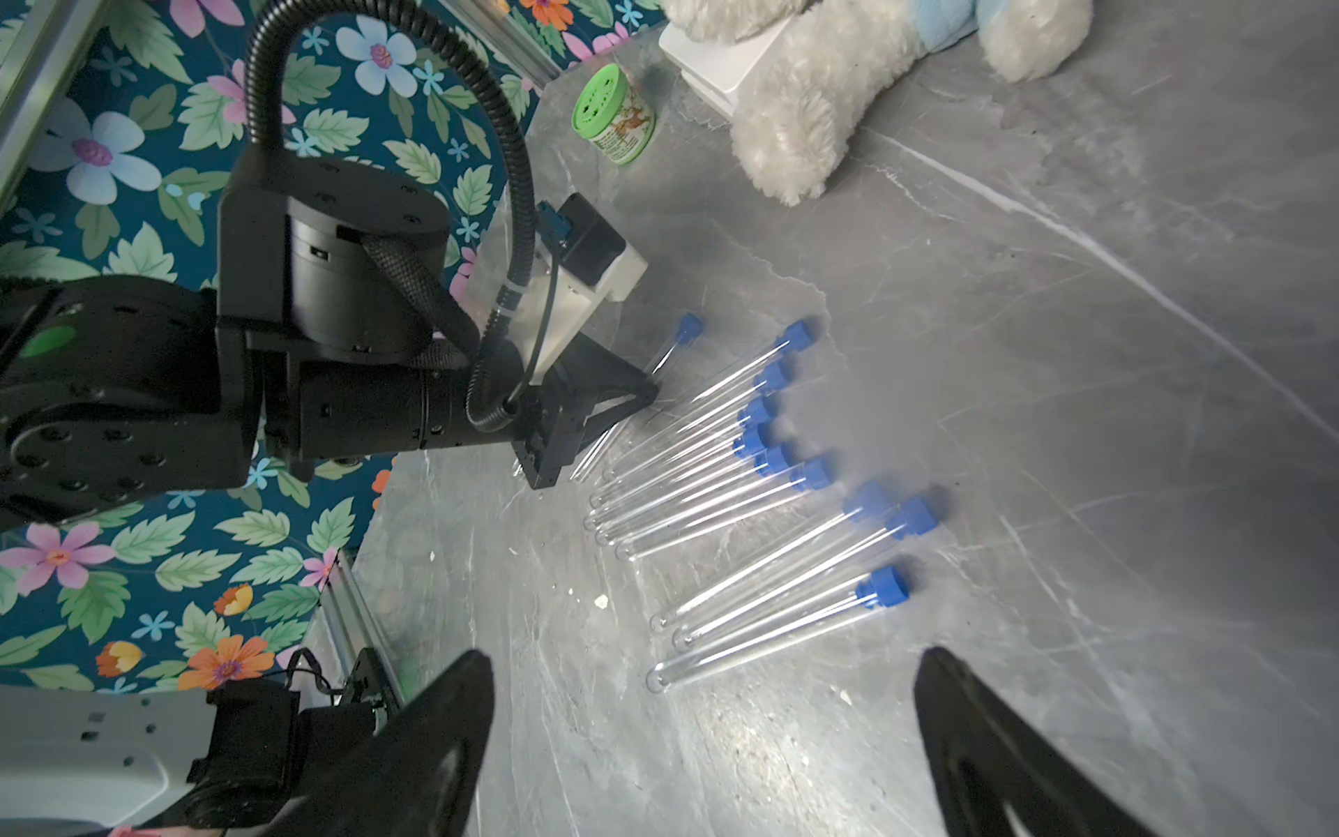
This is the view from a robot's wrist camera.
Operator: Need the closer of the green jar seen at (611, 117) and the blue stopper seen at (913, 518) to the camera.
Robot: The blue stopper
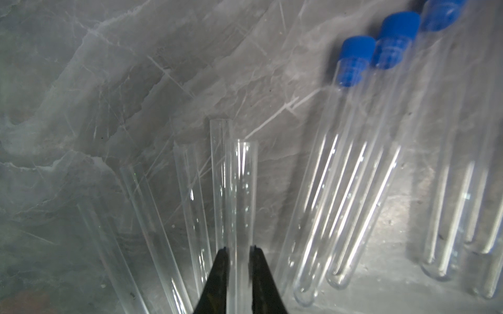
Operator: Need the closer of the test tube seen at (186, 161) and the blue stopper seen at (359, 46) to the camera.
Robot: The blue stopper
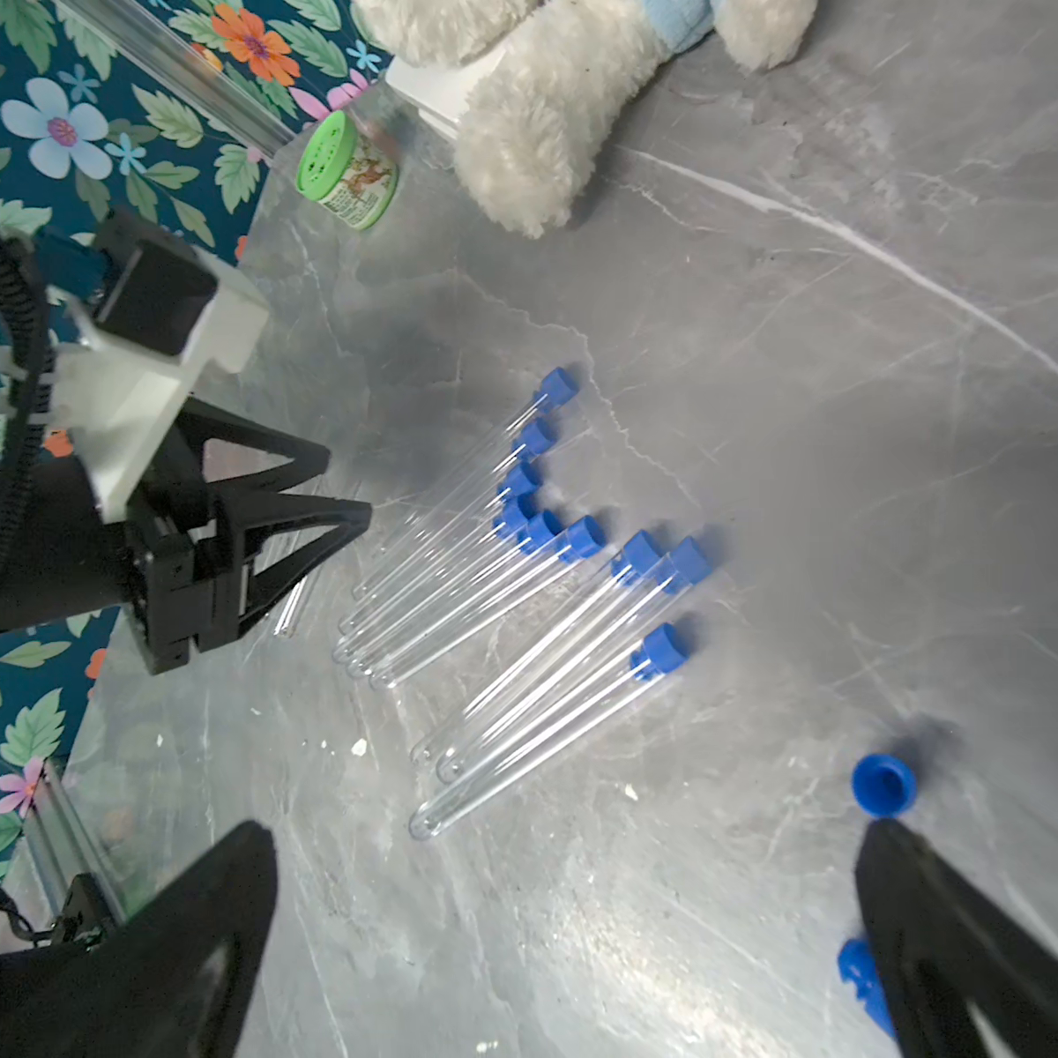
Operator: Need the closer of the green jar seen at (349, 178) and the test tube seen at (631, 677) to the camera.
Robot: The test tube
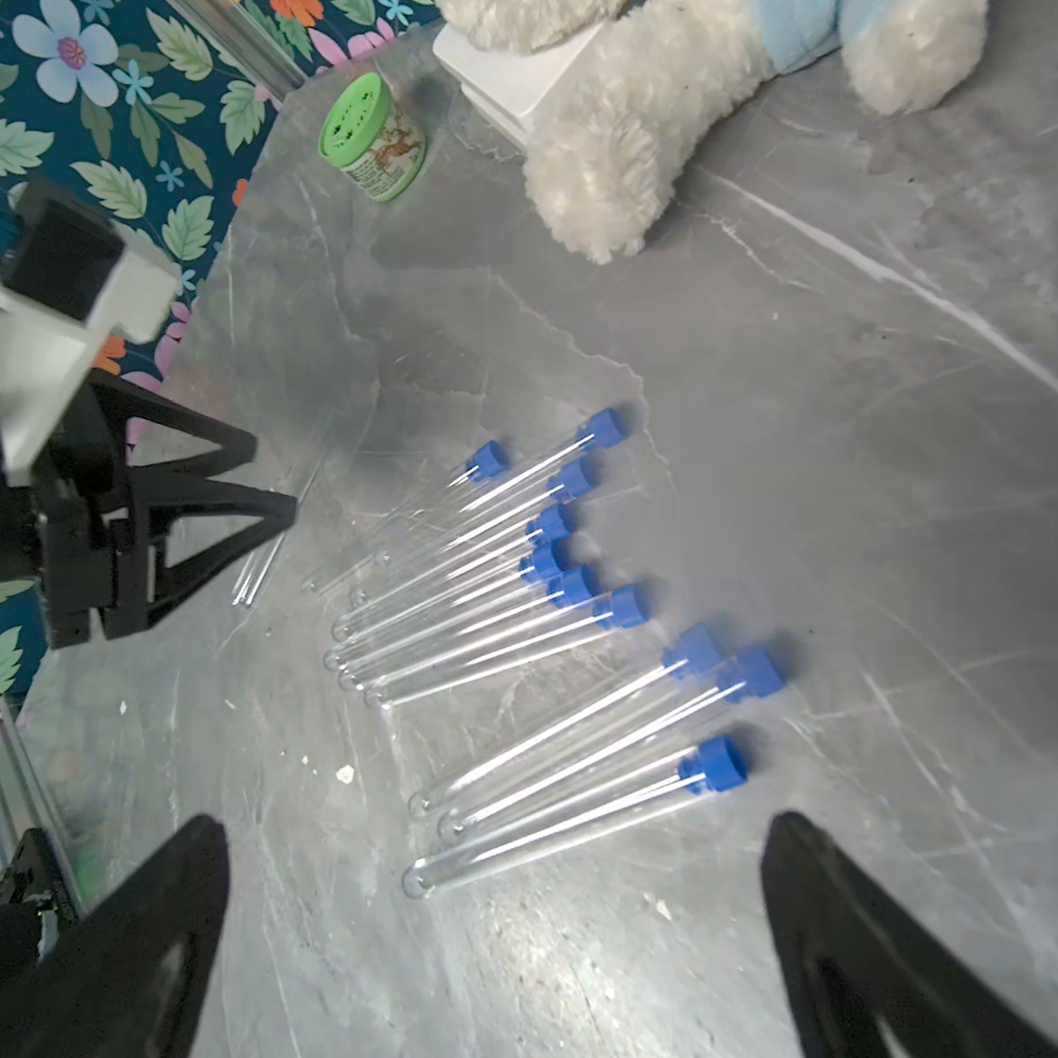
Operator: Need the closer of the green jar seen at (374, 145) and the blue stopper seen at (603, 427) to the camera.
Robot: The blue stopper
